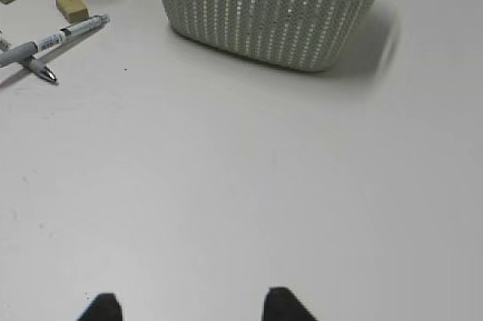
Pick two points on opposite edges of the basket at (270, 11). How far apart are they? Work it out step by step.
True size: about 18.1 cm
Edge pixels: (169, 21), (362, 21)
Apparent size = 362 - 169 = 193 px
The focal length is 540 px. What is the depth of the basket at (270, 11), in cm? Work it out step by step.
Depth = focal length * true size / apparent size = 540 * 18.1 / 193 = 50.6 cm
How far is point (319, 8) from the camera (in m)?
0.46
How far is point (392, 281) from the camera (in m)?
0.39
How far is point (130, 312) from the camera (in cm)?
37.0
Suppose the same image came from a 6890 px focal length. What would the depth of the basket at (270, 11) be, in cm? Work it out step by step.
Depth = focal length * true size / apparent size = 6890 * 18.1 / 193 = 646.2 cm
